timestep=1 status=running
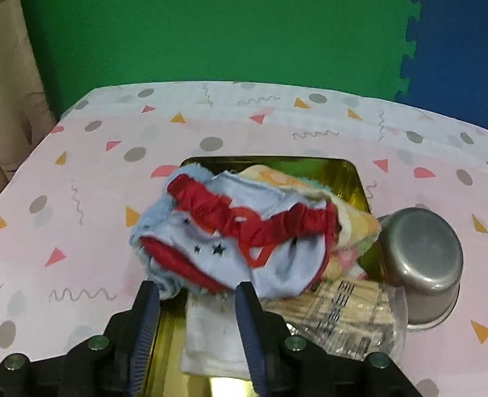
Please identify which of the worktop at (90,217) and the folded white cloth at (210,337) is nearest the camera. The folded white cloth.
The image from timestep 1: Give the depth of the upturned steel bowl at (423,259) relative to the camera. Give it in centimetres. Approximately 20.5 centimeters.
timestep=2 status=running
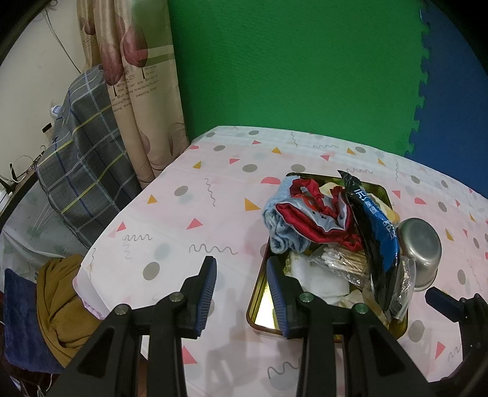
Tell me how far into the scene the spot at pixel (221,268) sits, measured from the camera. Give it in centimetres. Approximately 24.2 centimeters.
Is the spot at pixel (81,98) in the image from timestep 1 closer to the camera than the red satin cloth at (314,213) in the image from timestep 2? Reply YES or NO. NO.
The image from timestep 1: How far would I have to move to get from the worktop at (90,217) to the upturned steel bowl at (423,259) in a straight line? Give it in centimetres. Approximately 34.2 centimeters.
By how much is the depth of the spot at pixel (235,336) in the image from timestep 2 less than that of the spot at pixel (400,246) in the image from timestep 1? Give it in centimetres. 3.8 centimeters.
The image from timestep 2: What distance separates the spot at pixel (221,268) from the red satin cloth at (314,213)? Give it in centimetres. Approximately 14.0 centimeters.
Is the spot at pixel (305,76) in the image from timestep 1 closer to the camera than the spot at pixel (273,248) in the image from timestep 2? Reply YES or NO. NO.
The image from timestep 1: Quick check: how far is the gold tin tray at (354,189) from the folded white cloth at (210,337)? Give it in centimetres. Approximately 18.5 centimeters.
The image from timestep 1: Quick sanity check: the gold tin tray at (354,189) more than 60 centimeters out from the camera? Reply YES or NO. NO.
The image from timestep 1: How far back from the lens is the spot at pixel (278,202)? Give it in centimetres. Approximately 18.8 centimeters.
